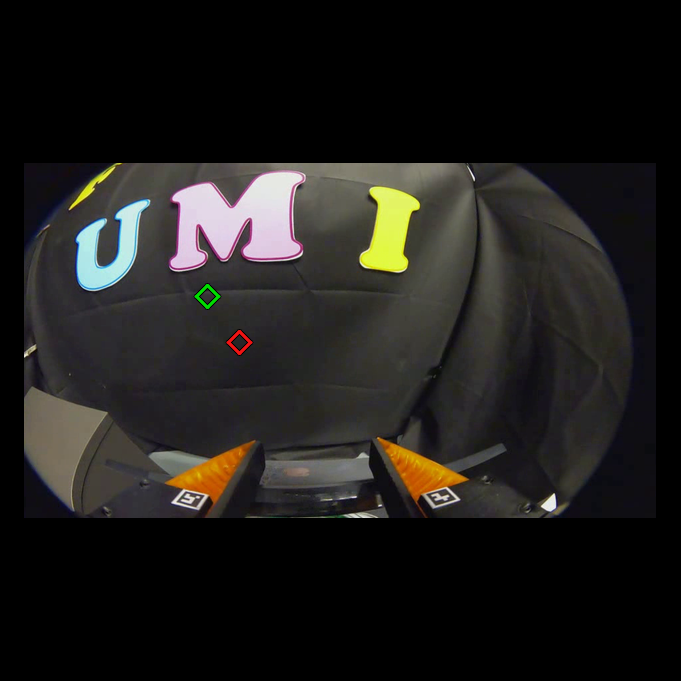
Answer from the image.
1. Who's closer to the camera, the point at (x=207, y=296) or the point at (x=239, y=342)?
the point at (x=207, y=296)
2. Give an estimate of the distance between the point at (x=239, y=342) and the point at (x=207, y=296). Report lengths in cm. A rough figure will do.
18 cm
